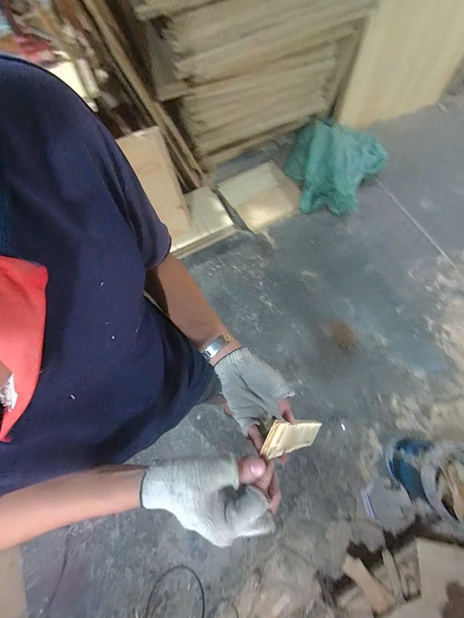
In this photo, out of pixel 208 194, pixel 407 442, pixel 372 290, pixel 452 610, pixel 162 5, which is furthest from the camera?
pixel 208 194

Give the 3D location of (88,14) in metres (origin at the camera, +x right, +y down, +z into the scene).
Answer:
(-0.541, -1.114, 0.891)

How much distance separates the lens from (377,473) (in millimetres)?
1131

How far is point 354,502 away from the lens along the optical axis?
1105 mm

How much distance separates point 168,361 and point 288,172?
1.682 m

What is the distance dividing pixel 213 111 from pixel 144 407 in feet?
5.098

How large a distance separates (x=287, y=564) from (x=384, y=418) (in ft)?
2.600

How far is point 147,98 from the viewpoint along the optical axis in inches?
45.84

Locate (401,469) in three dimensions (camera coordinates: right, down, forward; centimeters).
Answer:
(79.6, 75.3, 110.5)

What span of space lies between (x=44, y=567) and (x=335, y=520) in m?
1.275

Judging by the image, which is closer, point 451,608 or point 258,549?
point 451,608

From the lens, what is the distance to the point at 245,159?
5.495ft

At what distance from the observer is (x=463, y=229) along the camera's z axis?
53.86 inches

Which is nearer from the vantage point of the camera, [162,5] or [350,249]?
[162,5]

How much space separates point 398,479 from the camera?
1.105 m

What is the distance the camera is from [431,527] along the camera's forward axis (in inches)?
38.81

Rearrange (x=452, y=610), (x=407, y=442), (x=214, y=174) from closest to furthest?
(x=452, y=610) < (x=407, y=442) < (x=214, y=174)

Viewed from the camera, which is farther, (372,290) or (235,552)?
(372,290)

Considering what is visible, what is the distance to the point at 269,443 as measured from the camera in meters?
0.285

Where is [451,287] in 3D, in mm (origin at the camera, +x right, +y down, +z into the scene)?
(1238, -119, 1330)

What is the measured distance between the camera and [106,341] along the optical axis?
0.230 m

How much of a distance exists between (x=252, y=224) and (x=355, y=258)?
26.83 inches

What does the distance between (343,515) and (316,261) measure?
130.8 cm
